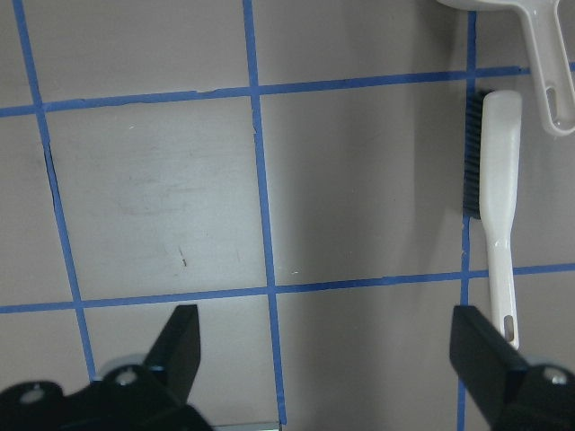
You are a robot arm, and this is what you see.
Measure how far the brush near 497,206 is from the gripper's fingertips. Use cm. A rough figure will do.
35
